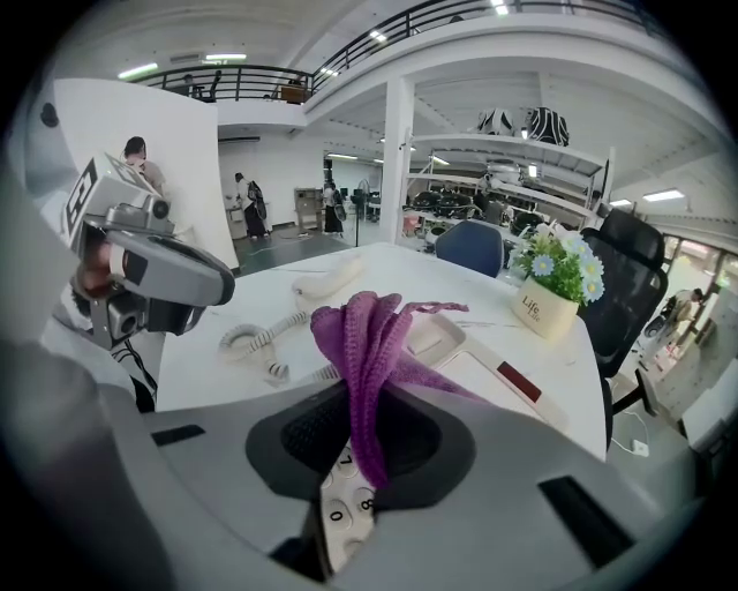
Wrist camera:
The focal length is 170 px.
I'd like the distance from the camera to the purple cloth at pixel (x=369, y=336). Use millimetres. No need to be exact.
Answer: 100 millimetres
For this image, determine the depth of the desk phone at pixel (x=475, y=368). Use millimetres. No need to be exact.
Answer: 116 millimetres
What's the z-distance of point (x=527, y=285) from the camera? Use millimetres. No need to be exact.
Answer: 258 millimetres
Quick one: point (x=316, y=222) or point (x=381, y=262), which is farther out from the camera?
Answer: point (x=316, y=222)
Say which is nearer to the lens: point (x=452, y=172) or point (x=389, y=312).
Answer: point (x=389, y=312)
